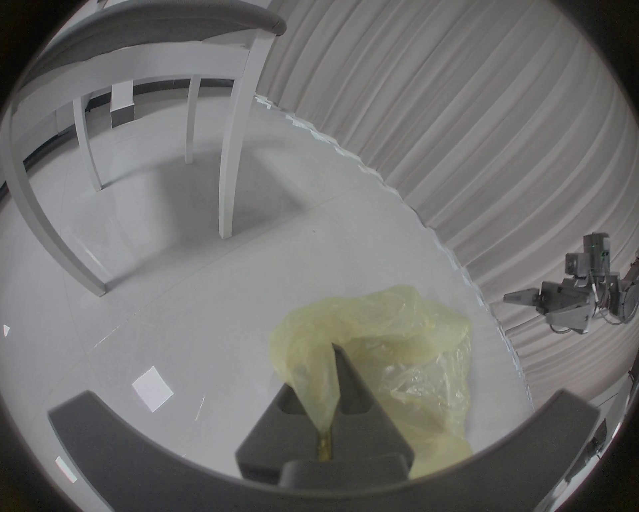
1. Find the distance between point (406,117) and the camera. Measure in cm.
79.0 centimeters
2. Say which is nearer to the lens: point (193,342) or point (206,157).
point (193,342)
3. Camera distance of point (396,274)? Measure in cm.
64.3 centimeters
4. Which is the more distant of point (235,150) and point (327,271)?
point (327,271)
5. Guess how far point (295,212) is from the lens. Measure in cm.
57.8 centimeters
